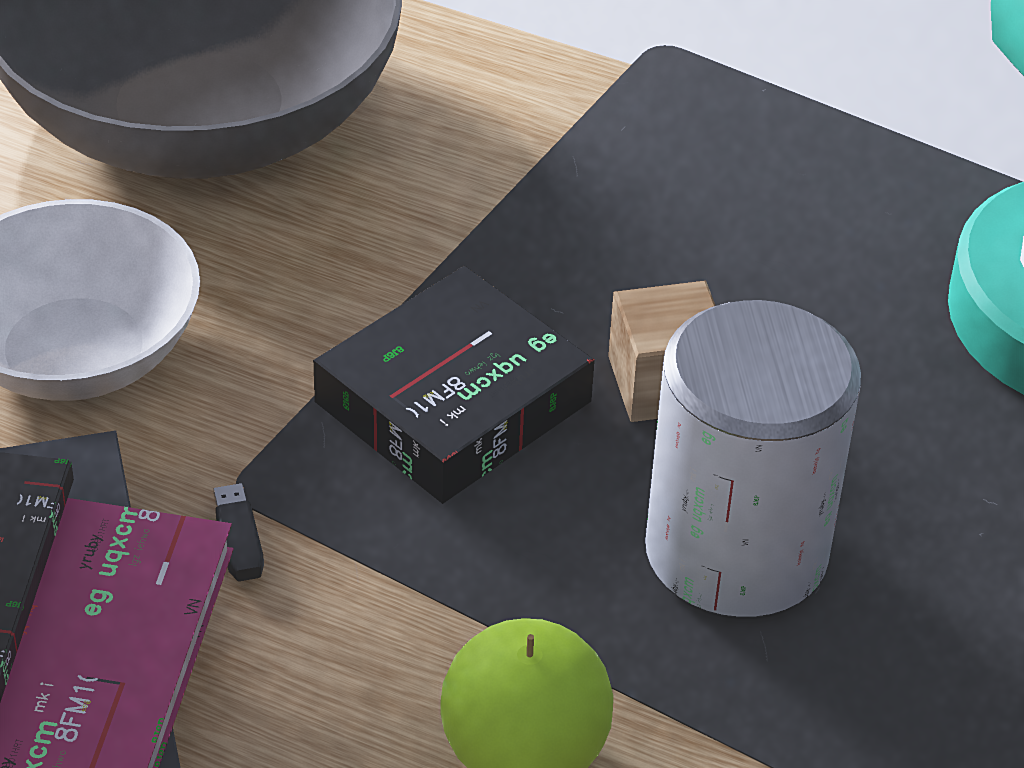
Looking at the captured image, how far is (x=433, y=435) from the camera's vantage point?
1.028 meters

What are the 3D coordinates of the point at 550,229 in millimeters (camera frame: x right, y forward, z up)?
(18, 1159, 71)

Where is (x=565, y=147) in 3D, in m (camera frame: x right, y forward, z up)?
(0.025, 1.201, 0.112)

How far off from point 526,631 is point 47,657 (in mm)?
175

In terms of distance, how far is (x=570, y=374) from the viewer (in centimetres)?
105.5

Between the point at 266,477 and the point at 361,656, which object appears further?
the point at 266,477

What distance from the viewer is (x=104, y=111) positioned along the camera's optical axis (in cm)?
120.3

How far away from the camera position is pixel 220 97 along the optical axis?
1.215 metres

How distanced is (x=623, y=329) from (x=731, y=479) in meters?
0.140

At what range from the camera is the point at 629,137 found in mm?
1207

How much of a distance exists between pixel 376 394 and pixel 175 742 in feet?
0.625

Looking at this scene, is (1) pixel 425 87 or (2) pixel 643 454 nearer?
(2) pixel 643 454

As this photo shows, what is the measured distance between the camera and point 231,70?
1.229 metres

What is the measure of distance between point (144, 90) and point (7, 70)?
103 mm

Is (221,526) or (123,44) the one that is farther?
(123,44)

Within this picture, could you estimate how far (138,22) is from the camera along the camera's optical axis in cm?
124.2

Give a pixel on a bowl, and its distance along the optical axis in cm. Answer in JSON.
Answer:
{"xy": [89, 297], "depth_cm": 111.2}

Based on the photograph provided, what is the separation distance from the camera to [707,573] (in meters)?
0.980
